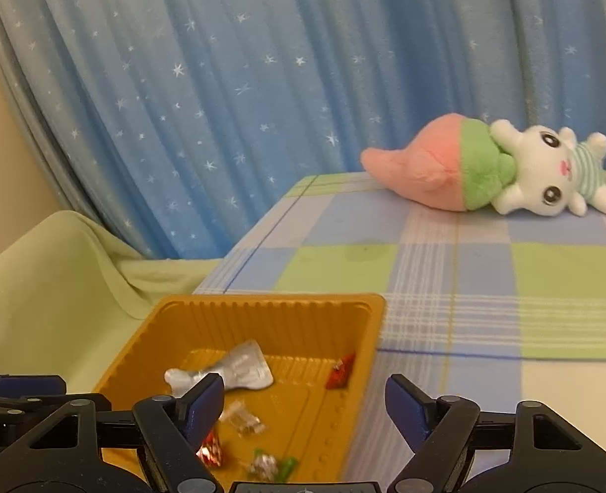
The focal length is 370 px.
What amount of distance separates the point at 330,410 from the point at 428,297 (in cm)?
16.5

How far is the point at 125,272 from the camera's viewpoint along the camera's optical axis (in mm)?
1192

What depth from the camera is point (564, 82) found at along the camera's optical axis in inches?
20.26

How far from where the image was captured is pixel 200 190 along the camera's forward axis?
3.650 ft

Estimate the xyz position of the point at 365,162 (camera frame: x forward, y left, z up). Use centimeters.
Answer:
(61.0, -10.3, 14.2)

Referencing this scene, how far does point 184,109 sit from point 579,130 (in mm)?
877

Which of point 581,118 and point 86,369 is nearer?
point 581,118

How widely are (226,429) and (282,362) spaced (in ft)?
0.303

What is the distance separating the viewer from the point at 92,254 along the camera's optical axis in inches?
44.66

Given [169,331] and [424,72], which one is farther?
[424,72]

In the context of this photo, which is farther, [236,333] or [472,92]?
[472,92]

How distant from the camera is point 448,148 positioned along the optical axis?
1.459ft

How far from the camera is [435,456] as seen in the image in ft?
0.203

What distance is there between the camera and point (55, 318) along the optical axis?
1.009m

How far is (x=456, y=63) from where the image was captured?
63.1cm

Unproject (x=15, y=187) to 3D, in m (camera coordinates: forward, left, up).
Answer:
(1.103, 1.101, 0.267)

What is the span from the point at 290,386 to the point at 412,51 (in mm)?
656

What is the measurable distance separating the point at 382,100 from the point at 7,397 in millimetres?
741

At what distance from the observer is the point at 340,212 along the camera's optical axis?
23.98 inches

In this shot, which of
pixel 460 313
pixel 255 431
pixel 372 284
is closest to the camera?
pixel 255 431

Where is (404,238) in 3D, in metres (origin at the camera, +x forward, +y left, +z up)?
(0.492, -0.138, 0.012)

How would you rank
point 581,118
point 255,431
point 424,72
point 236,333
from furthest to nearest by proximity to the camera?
1. point 424,72
2. point 581,118
3. point 236,333
4. point 255,431

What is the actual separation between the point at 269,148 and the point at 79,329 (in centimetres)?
87.3
